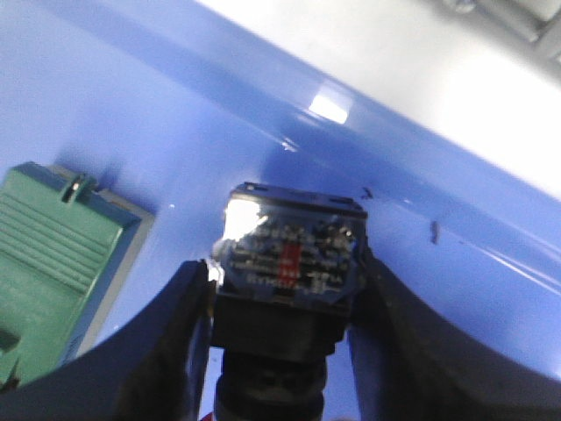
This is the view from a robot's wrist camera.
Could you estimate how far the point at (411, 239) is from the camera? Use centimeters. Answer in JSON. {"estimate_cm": 16.7}
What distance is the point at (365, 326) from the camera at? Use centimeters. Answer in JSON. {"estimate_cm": 10.8}
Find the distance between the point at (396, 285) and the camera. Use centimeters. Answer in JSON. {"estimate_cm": 10.5}
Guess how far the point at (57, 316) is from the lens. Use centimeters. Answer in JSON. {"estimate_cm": 14.8}
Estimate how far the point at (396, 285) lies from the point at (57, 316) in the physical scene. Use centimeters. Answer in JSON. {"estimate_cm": 11.5}
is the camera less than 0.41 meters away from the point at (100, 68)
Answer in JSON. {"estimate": true}
